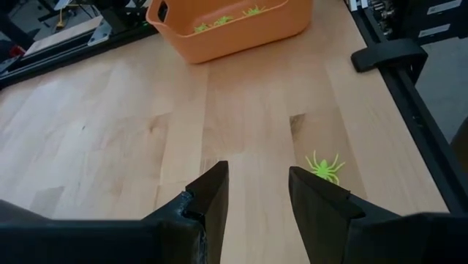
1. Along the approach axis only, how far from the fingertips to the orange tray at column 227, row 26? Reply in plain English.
Depth-wise, along the approach, the orange tray at column 227, row 26 lies in front of the fingers by 210 mm.
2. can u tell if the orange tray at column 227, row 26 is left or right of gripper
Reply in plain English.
Relative to the end effector, the orange tray at column 227, row 26 falls on the left.
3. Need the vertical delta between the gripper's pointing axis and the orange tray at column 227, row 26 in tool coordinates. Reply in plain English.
In the end effector frame, the vertical misalignment between the approach axis and the orange tray at column 227, row 26 is 80 mm up.
